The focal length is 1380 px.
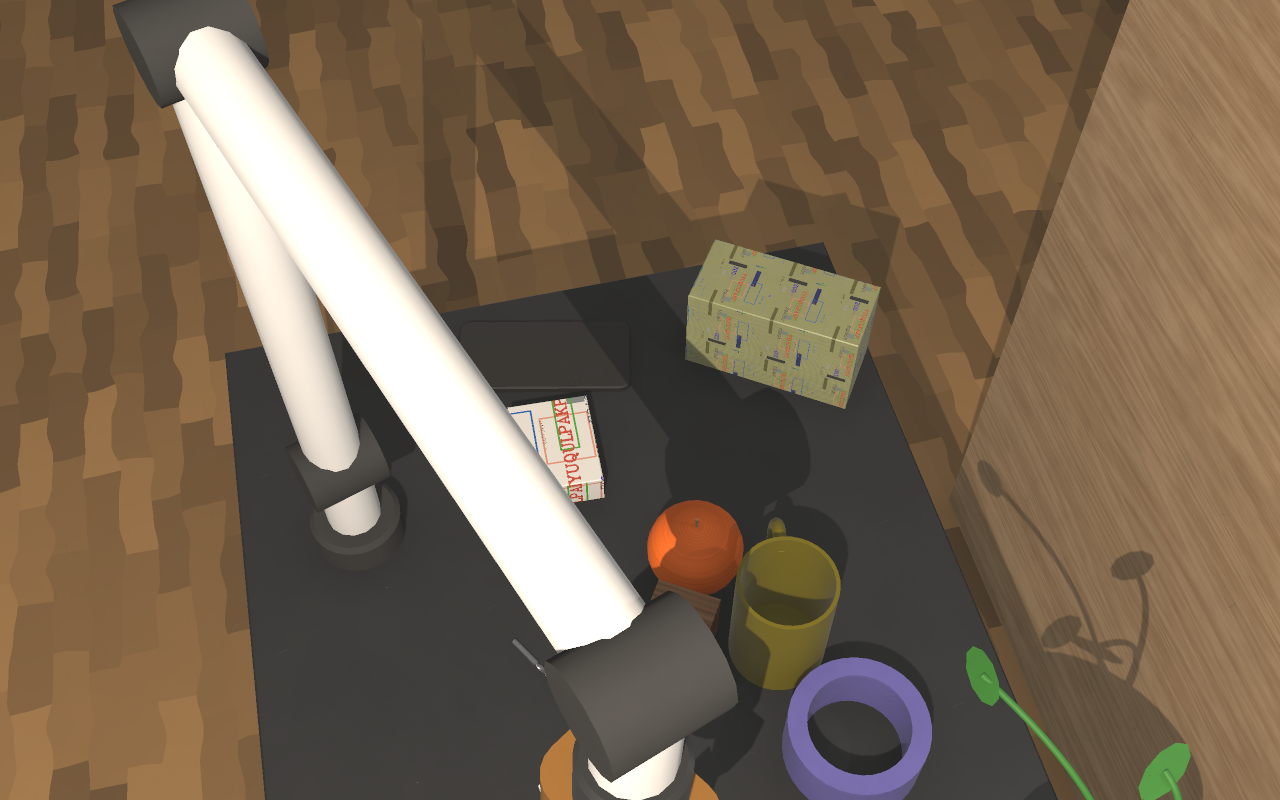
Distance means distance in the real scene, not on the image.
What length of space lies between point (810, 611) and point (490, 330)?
0.392 metres

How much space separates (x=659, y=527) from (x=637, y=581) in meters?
0.064

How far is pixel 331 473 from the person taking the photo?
3.370 ft

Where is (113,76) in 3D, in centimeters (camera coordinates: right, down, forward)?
(-88.9, -54.6, 233.8)

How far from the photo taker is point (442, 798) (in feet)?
3.346

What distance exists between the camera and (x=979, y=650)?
0.791 meters

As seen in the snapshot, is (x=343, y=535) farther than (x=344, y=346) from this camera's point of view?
No

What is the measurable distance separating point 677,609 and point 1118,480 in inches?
36.54

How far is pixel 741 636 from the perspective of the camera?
1.030 metres

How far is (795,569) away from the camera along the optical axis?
1056 millimetres

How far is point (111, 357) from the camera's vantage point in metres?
2.002

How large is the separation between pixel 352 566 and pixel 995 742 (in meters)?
0.520

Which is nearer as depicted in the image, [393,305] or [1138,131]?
[393,305]

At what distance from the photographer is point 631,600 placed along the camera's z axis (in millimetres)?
574

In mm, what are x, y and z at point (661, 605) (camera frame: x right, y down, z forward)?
(9, 85, 571)

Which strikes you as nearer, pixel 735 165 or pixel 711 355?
pixel 711 355

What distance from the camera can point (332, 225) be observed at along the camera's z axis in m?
0.651
